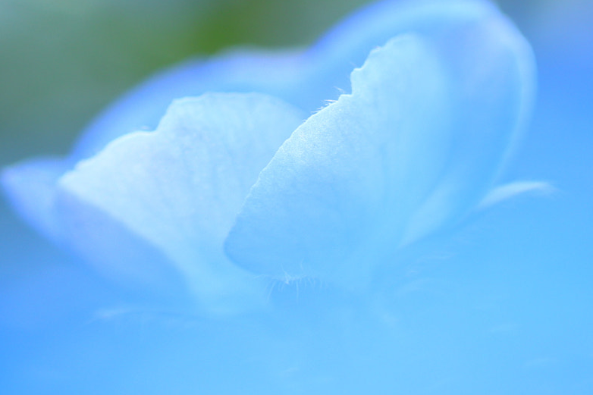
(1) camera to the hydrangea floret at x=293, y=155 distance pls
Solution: 0.105 m
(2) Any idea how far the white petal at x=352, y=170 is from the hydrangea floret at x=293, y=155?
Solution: 0.003 m
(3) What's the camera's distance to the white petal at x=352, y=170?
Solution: 0.106 m
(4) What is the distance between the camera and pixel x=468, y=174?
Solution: 0.110 m
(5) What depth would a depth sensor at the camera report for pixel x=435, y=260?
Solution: 0.111 m
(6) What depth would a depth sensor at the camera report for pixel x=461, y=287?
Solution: 0.114 m
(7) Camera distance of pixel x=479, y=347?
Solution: 0.115 m
